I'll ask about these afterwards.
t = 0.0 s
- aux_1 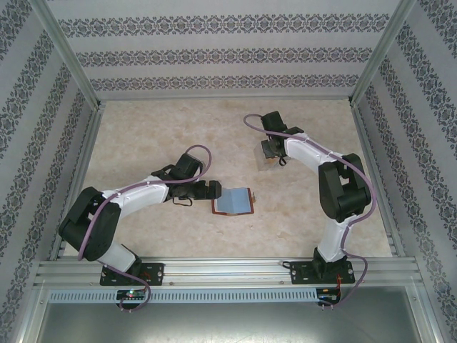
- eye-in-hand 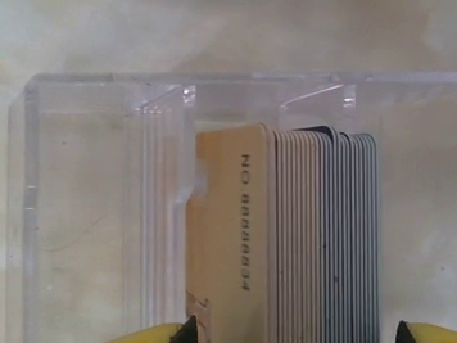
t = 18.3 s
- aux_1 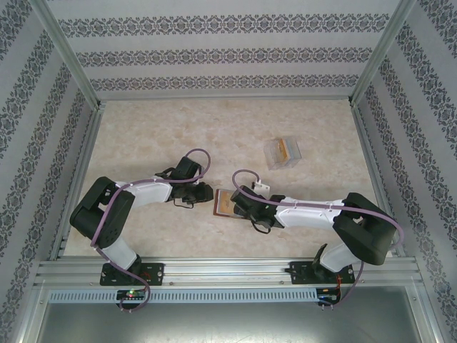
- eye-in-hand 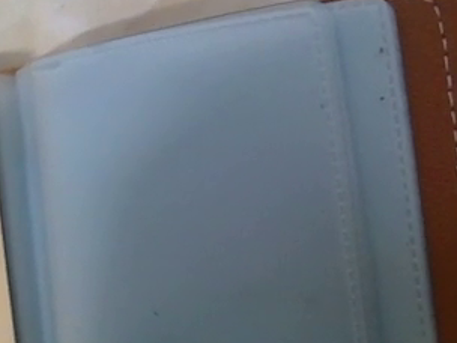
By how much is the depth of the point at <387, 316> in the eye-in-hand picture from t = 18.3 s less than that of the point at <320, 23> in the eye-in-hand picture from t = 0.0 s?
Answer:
6.7 cm.
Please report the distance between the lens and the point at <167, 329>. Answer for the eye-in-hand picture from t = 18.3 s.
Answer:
10.0 cm.
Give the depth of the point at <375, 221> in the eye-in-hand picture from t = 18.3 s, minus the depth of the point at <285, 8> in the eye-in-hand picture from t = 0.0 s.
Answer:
-6.6 cm.
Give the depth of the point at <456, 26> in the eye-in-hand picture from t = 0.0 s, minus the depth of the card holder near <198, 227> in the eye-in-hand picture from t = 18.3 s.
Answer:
6.5 cm.
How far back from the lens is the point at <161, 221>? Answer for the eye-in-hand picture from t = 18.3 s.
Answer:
10.1 cm.
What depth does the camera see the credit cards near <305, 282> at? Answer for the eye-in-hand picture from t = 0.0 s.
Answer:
9.0 cm.
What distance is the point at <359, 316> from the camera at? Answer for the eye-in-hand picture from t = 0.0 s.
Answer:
9.3 cm.
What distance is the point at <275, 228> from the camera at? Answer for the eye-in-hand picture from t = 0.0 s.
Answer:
9.1 cm.
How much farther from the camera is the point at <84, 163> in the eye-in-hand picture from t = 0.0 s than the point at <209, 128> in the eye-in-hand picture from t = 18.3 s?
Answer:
5.7 cm.
